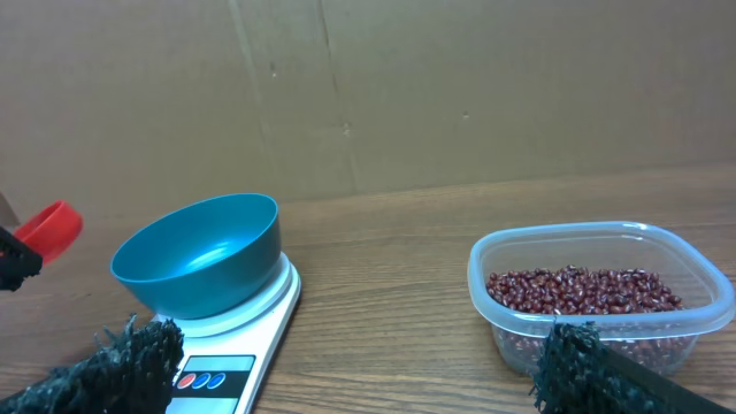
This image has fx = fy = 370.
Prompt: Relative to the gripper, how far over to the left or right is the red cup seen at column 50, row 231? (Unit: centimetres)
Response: Left by 26.5 centimetres

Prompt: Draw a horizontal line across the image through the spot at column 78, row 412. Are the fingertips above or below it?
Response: Above

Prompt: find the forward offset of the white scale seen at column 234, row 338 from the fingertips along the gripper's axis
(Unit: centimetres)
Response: 18.9 centimetres

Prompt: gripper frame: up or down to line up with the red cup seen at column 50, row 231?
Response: Down

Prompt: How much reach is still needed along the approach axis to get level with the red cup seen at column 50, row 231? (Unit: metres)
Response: 0.198 metres

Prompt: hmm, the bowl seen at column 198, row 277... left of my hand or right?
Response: Left

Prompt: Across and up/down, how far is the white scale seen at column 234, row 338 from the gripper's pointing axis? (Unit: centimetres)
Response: Left by 12.3 centimetres, down by 18.4 centimetres

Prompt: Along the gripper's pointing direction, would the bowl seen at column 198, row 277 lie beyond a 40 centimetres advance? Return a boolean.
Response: False

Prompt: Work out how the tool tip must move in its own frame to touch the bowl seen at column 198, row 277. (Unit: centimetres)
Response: Left by 14.2 centimetres, down by 11.5 centimetres, forward by 18.7 centimetres

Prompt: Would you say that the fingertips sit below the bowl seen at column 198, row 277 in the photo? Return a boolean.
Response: True

